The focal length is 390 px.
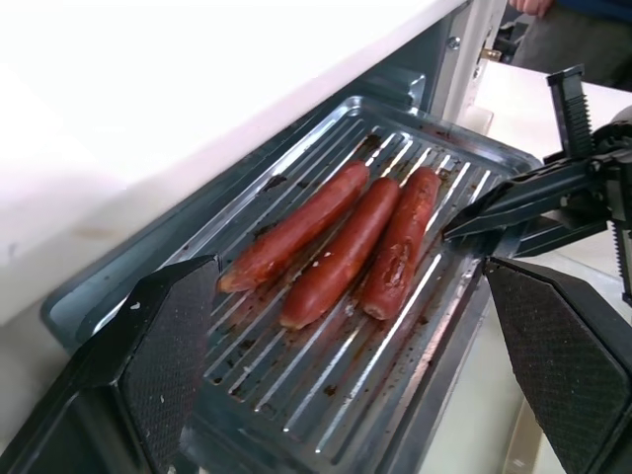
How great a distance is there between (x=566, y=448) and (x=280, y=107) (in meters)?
0.089

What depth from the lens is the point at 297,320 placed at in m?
0.164

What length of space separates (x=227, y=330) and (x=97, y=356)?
112mm

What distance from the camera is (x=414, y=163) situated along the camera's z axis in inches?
9.51

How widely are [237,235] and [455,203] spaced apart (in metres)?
0.120

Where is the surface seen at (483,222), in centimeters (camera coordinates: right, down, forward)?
(8.0, -0.8, 18.5)

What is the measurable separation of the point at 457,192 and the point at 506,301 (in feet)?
0.466

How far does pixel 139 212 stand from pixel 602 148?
0.203 metres

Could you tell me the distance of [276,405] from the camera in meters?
0.149

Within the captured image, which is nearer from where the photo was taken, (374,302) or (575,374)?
(575,374)

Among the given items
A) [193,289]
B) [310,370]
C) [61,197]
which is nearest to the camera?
[61,197]

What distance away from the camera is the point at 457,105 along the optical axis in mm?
274

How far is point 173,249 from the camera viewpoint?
0.192 metres

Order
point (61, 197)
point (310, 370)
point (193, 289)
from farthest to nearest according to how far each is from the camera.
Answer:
1. point (310, 370)
2. point (193, 289)
3. point (61, 197)

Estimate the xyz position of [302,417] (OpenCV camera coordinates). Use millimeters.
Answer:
(-5, 67, 146)

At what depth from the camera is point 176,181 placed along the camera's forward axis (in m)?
0.071

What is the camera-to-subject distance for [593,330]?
0.064 m

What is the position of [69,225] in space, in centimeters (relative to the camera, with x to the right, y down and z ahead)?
(-3.8, -0.2, 6.0)

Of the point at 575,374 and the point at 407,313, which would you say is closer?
the point at 575,374

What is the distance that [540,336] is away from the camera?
0.250 feet

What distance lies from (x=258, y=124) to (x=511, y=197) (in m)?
0.137

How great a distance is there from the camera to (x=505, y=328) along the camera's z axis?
91 millimetres

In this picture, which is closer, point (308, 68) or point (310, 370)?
point (308, 68)
